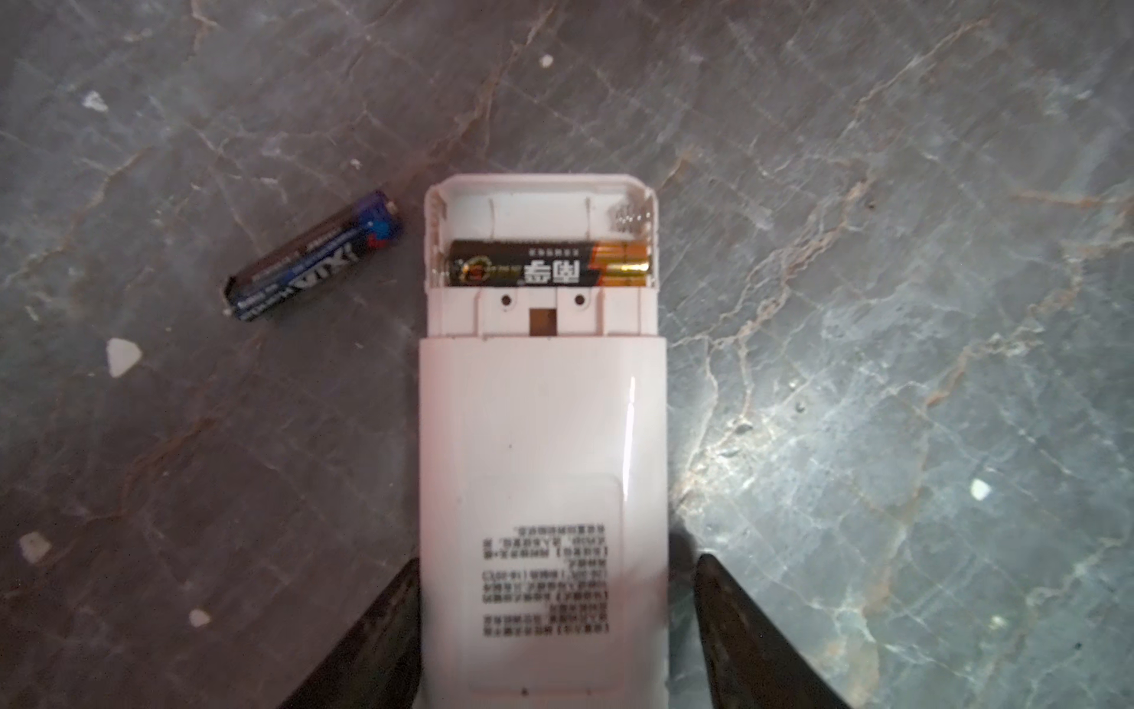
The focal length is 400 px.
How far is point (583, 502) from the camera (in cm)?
8.1
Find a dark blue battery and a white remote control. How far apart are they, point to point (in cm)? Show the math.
Dark blue battery: pixel (313, 257), depth ≈ 9.1 cm
White remote control: pixel (544, 430), depth ≈ 8.1 cm
Difference in the image plane ≈ 6.3 cm
Depth difference = 9.1 - 8.1 = 1.0 cm
Straight-line distance = √(difference in the image plane² + depth difference²) = √(6.3² + 1.0²) = 6.4 cm
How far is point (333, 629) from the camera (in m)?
0.097
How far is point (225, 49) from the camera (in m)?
0.100
